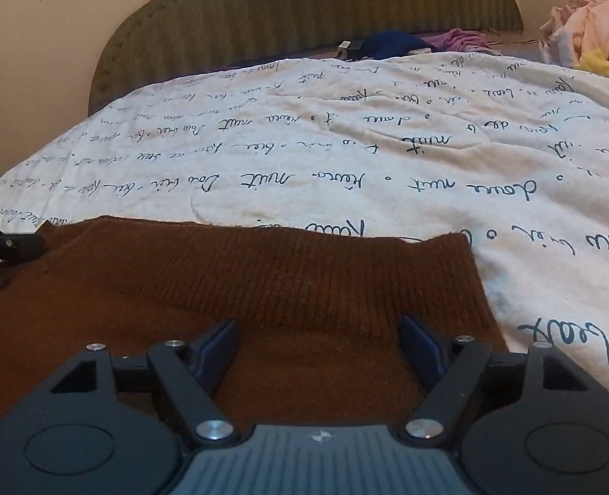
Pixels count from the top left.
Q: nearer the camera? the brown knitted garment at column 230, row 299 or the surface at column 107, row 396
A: the surface at column 107, row 396
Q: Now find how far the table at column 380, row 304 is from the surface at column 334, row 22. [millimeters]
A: No table in view, so I can't say.
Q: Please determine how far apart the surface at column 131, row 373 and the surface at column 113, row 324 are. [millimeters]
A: 87 mm
